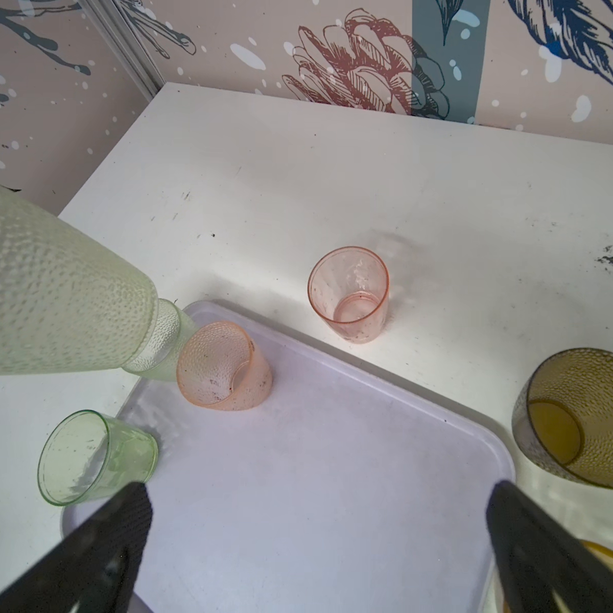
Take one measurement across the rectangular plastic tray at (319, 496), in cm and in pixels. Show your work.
True size ≈ 33.8 cm
Edge pixels: (159, 457), (510, 457)
Size in the image = 510 - 159 = 351 px
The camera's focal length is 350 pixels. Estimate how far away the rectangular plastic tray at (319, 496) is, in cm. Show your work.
Distance = focal length · true size / size in the image = 350 · 33.8 / 351 = 33.7 cm
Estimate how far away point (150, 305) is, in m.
0.20
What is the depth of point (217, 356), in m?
0.36
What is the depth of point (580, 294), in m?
0.33
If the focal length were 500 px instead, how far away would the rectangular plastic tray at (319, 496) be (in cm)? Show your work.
Distance = focal length · true size / size in the image = 500 · 33.8 / 351 = 48.1 cm
